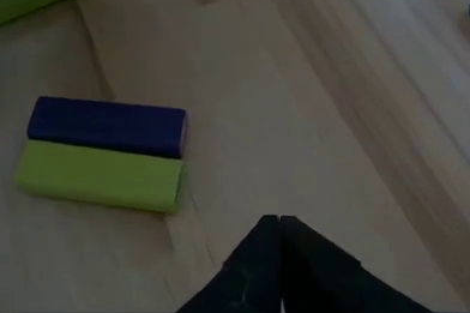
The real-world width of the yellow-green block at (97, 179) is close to 25 mm.
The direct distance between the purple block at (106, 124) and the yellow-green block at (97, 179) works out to 29 mm.
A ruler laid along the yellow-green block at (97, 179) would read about 75 mm.
